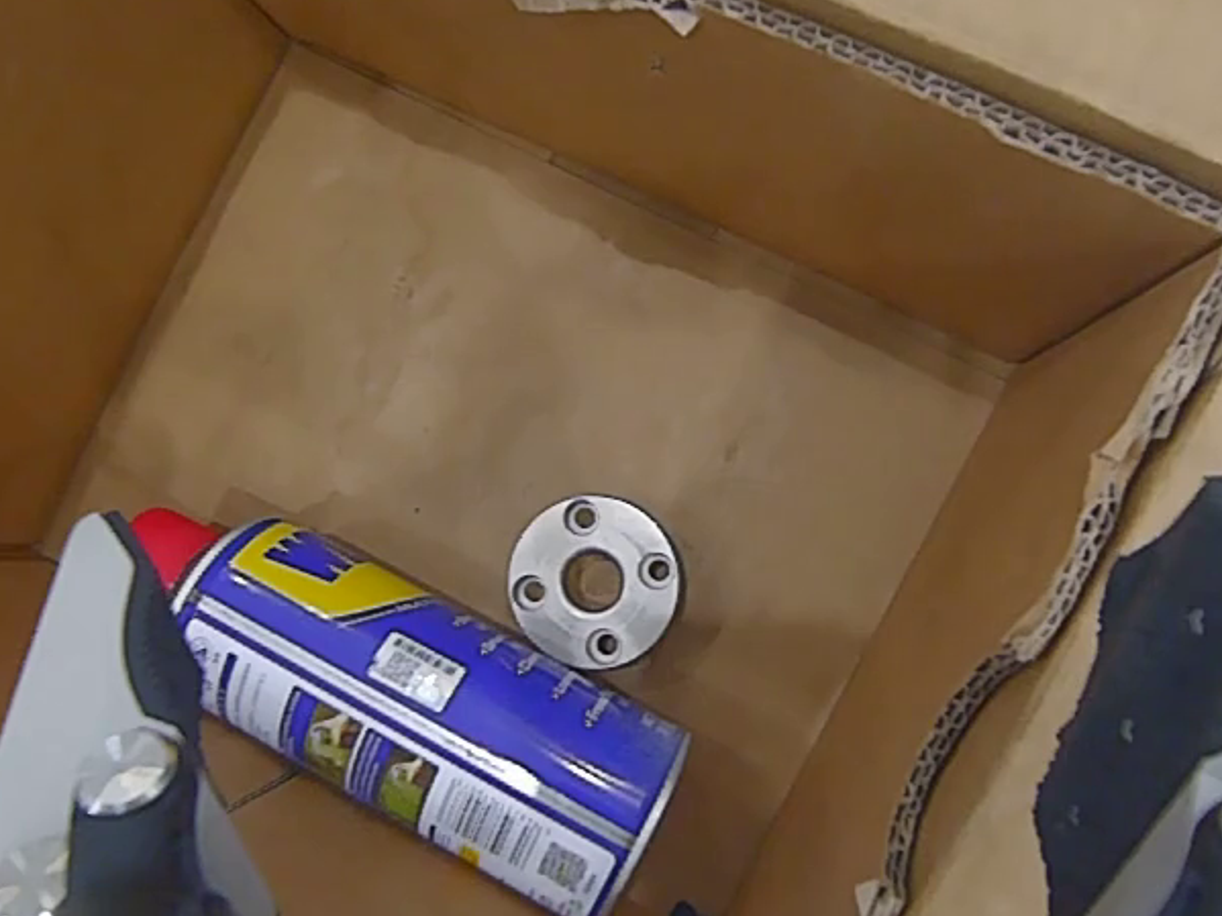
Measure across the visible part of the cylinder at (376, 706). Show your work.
Physical size ≈ 6.2 cm
Edges: (333, 783), (439, 595)
Apparent size = √((439 - 333)² + (783 - 595)²) = 216 px
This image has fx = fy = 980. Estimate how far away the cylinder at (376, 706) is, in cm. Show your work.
Depth = focal length · physical size / apparent size = 980 · 6.2 / 216 = 28.1 cm
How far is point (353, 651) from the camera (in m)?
0.283
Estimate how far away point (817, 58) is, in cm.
18.8
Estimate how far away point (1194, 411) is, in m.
0.175
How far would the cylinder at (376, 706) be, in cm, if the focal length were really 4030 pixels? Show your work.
Depth = focal length · physical size / apparent size = 4030 · 6.2 / 216 = 115.7 cm
